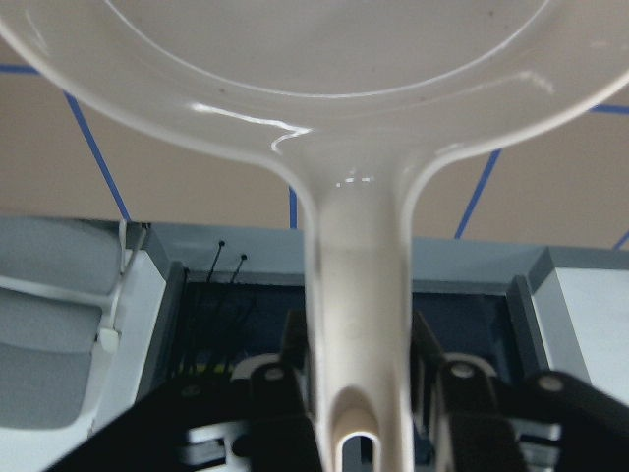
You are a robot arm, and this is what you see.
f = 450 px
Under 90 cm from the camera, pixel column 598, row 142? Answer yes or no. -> Yes
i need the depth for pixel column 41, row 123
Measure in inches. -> 20.4
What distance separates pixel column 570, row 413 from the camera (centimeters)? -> 9.3
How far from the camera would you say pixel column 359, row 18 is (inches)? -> 6.9
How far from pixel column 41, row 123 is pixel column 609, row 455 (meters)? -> 0.596
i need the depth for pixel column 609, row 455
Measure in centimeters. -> 8.6
